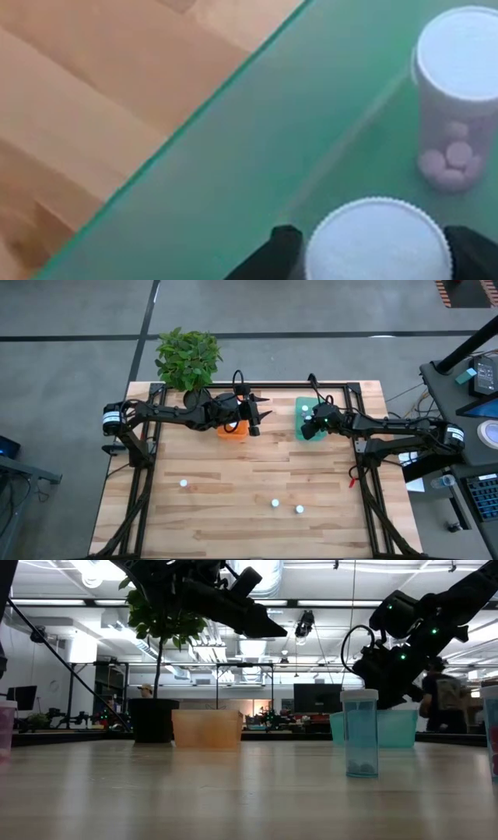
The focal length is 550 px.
camera to the white-capped medicine bottle at 378,268 distance pls
Roughly is fine.
Answer: 9cm
How far into the scene is pixel 419,160, counting from the camera? Roughly is fine.
Answer: 17cm
How far does the camera sit from pixel 425,75? Roughly is fine.
Answer: 12cm
Going by depth from the camera, is pixel 468,158 the nearer one relative to pixel 342,190?
Answer: yes
